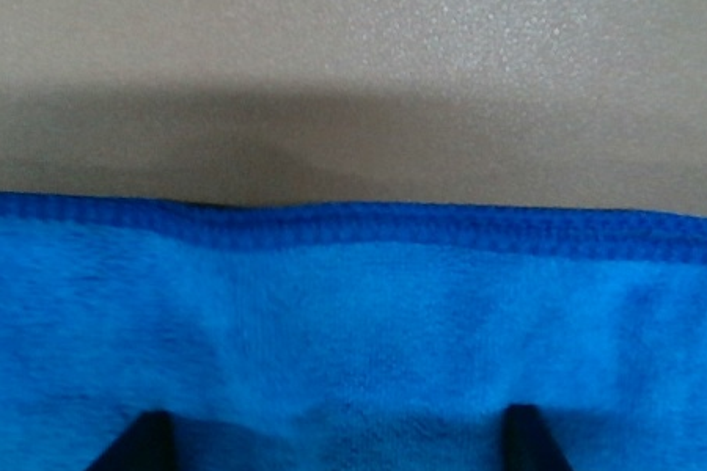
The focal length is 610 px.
Input: Do you know how far the fingertips are from the towel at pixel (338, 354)?
Output: 3.8 cm
